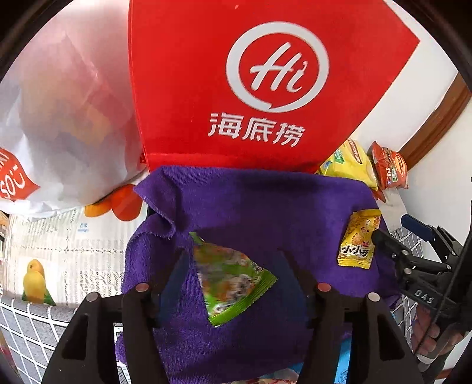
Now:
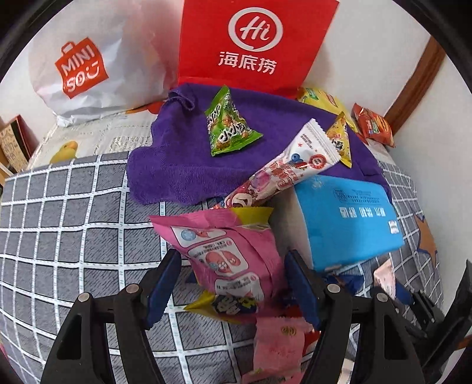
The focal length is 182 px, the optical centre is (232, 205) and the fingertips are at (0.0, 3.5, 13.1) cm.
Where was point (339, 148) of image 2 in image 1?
[363, 256]
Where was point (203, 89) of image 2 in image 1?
[187, 179]
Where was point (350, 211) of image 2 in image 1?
out of view
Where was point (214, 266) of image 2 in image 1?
out of view
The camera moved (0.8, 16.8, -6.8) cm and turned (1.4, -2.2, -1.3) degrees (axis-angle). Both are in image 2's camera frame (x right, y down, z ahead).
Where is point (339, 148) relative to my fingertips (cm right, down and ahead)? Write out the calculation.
Same point in image 1: (363, 256)
Lens distortion: too large to triangulate
Estimated depth ≈ 24.9 cm
Right of the camera ≈ 17.4 cm
Down from the camera ≈ -9.2 cm
Offset = (right, down, depth) − fingertips = (17.4, -9.2, 24.9) − (0.0, 3.5, 13.1) = (17.4, -12.7, 11.8) cm
Would closing now pinch that exact spot? no
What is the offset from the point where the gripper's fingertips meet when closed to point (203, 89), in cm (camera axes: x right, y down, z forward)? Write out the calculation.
Same point in image 1: (187, 179)
Lens distortion: too large to triangulate
Estimated depth ≈ 26.0 cm
Right of the camera ≈ -4.9 cm
Down from the camera ≈ -19.5 cm
Offset = (right, down, depth) − fingertips = (-4.9, -19.5, 26.0) − (0.0, 3.5, 13.1) = (-4.9, -23.0, 12.9) cm
Would closing now pinch that exact spot? no
